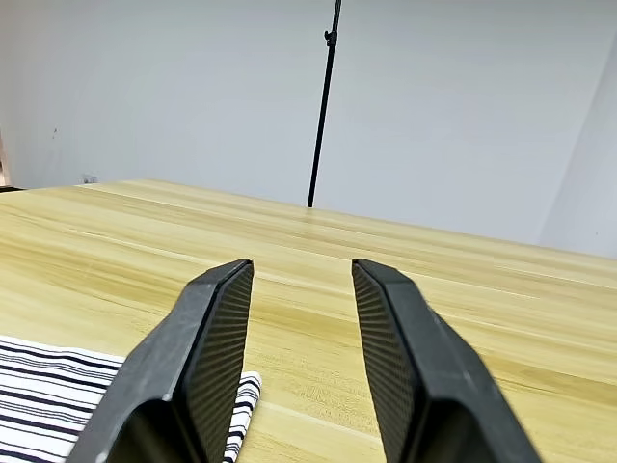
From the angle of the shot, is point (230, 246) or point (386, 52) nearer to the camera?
point (230, 246)

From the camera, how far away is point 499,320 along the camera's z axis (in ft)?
1.248

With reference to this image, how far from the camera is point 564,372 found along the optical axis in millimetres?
295

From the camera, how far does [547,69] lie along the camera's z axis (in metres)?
1.283

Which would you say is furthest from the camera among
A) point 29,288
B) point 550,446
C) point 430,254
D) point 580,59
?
point 580,59

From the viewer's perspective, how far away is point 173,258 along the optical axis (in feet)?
1.359

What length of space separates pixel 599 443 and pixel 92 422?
33.3 centimetres

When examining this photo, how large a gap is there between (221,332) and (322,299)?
0.316 metres

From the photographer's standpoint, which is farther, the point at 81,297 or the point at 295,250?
the point at 295,250

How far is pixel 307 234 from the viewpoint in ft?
2.107

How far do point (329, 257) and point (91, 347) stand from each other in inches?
14.52

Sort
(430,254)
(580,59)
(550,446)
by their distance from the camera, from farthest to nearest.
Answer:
1. (580,59)
2. (430,254)
3. (550,446)

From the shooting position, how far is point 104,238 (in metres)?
0.439

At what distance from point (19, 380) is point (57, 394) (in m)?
0.031

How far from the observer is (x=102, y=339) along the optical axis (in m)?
0.248

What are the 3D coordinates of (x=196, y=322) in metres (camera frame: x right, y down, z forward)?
(-0.024, 0.016, 0.063)

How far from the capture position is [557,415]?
0.785ft

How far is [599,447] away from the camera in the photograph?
213 millimetres

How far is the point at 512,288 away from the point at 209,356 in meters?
0.590

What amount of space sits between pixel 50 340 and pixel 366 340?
0.897 ft

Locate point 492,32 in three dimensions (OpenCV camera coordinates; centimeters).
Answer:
(82.3, -96.3, 128.9)

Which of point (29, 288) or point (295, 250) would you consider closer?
point (29, 288)

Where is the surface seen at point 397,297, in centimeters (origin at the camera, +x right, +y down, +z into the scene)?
(2.1, 1.1, 6.9)
